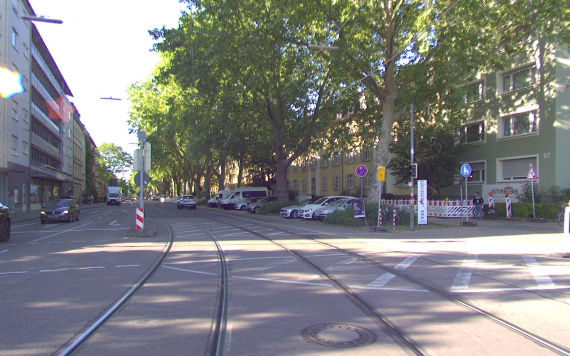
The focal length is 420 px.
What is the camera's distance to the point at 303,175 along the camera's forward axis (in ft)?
201

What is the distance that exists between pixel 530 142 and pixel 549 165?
187cm

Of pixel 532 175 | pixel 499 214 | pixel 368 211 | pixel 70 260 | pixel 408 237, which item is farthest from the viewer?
pixel 532 175

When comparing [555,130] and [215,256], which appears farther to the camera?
[555,130]

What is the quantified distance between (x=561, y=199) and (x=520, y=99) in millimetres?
7325

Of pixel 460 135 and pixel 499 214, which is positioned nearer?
pixel 499 214

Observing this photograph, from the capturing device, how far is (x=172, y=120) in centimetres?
6042

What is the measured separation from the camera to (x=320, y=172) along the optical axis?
55916 mm

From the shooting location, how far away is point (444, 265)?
29.4ft

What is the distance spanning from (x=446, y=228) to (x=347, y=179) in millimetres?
30007

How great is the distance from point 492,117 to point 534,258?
21.8 meters

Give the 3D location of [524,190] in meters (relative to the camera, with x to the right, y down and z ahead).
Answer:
(14.61, 0.75, 25.82)

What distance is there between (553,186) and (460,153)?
19.6 ft

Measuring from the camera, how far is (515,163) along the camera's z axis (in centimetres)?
2778

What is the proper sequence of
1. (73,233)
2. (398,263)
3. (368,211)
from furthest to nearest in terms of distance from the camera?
(368,211) > (73,233) > (398,263)

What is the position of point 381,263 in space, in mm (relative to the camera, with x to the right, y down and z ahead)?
(2212, 1898, 9576)

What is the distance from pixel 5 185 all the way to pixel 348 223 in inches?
1005

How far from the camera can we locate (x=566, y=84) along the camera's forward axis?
81.7 ft

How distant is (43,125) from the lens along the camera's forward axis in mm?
45014

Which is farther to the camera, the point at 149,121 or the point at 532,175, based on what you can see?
the point at 149,121

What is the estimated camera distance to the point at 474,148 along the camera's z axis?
1208 inches

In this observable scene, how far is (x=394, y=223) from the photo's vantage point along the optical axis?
768 inches

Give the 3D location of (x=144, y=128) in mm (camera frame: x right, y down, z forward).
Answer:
(-26045, -8781, 76872)
